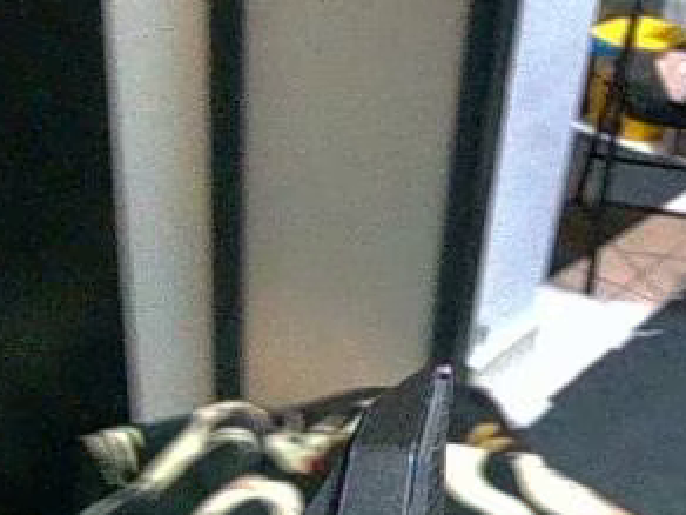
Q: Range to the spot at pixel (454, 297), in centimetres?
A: 127.6
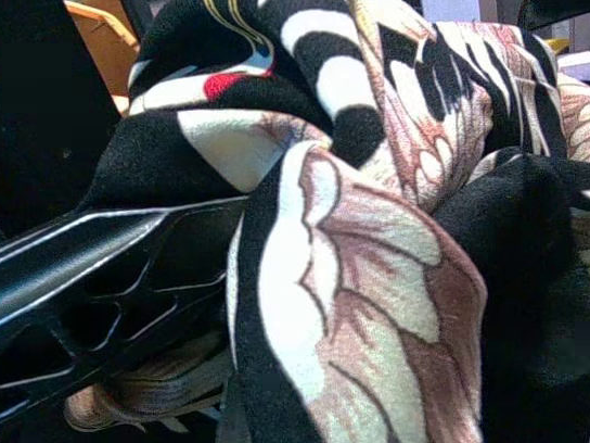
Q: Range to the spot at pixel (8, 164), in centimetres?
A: 34.2
